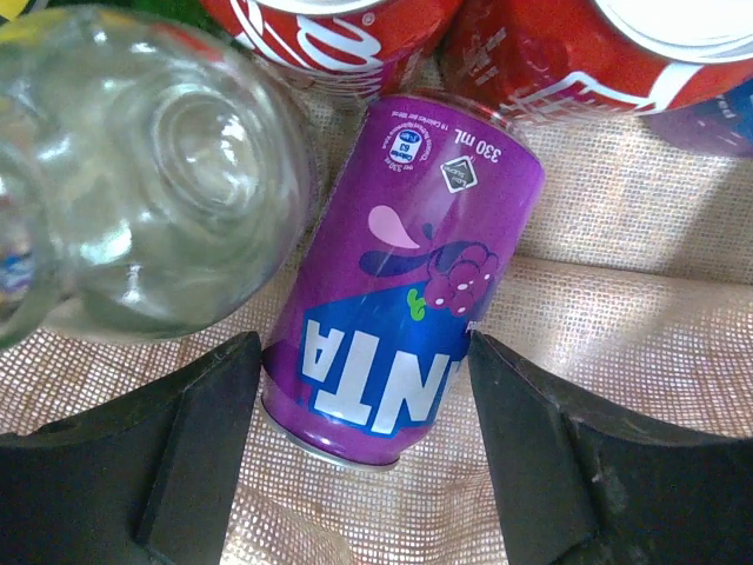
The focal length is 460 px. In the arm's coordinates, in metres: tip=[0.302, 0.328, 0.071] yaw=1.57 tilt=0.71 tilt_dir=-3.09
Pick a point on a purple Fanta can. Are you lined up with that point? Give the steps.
Purple Fanta can: pixel (401, 271)
Spot straight below the gripper: (363, 343)
Offset right in the image ≈ 0.012 m
Offset up in the image ≈ 0.025 m
Image right, in the arm's axes = (cos(yaw), sin(yaw)) = (cos(1.57), sin(1.57)) = (0.001, 1.000)
Image up, in the arm's axes = (-sin(yaw), cos(yaw)) = (-1.000, 0.001)
Move = offset right · image right + offset up · image up = 0.012 · (0.001, 1.000) + 0.025 · (-1.000, 0.001) = (-0.025, 0.012) m
Target = tip + move = (0.302, 0.328) + (-0.025, 0.012) = (0.277, 0.340) m
Length of the move = √((-0.025)² + 0.012²) = 0.028 m
Lined up (within 0.02 m)? 0.028 ≥ 0.02, so no
